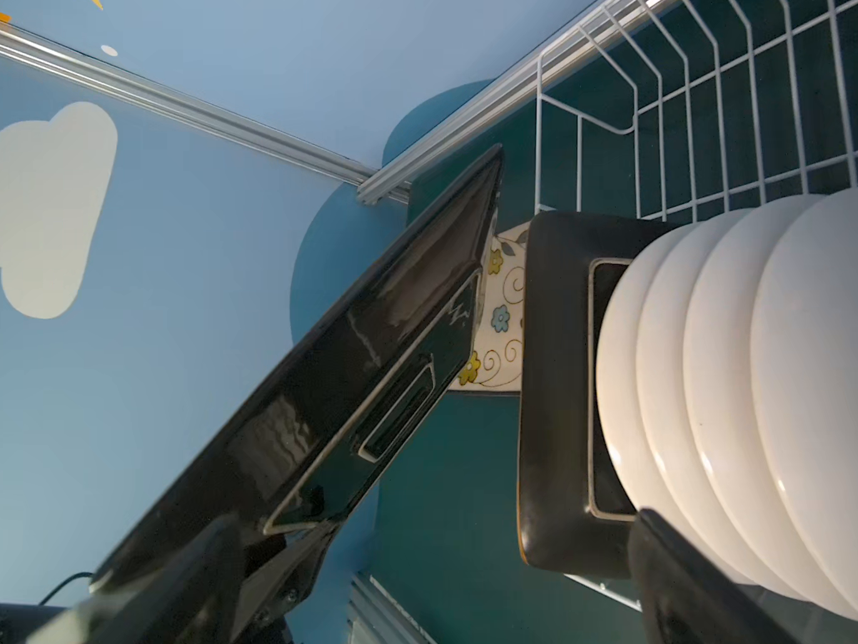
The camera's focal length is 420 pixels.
Question: Tell me how the hand must move, in its own frame, to be at the dish rack at 758,76. Measure in cm.
Answer: Right by 28.7 centimeters, up by 8.0 centimeters, forward by 33.1 centimeters.

